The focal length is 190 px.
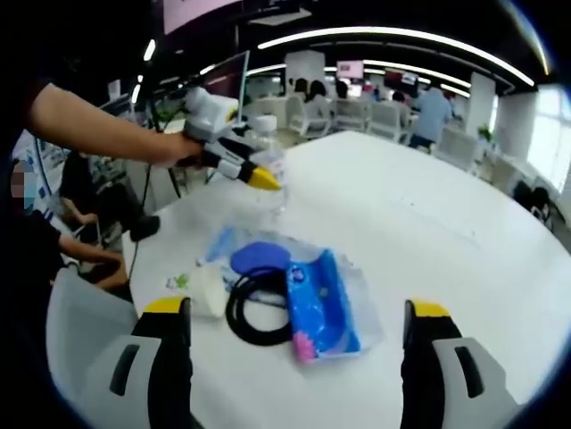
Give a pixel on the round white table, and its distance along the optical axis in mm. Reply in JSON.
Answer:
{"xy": [428, 223], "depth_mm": 363}

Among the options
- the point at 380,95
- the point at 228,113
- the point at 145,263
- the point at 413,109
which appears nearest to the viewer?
the point at 228,113

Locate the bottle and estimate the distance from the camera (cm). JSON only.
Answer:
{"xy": [270, 166], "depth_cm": 27.6}

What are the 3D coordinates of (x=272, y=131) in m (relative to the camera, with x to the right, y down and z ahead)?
(-0.031, -0.127, 0.260)

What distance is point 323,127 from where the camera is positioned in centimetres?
229.0

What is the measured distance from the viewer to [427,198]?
1.453ft

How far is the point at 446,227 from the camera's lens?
0.348m

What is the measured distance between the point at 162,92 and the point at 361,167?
528.8 cm

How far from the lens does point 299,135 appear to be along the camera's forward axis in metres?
2.348

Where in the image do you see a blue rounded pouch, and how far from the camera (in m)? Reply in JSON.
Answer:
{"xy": [259, 257], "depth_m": 0.300}

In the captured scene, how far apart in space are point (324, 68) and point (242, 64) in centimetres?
479.8

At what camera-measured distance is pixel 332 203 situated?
0.431 m

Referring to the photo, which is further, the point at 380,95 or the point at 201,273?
the point at 380,95

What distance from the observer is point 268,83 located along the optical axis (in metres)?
4.117

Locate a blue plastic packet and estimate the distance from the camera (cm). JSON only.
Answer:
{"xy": [319, 308], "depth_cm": 20.5}

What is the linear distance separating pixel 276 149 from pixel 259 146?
0.027m

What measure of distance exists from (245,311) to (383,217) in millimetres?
332

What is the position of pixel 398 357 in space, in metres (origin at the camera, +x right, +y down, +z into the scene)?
(0.136, 0.182, 0.165)

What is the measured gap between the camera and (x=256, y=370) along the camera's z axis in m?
0.170

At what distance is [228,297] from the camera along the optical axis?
9.70 inches

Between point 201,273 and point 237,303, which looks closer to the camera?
point 201,273

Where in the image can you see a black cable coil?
(254, 313)
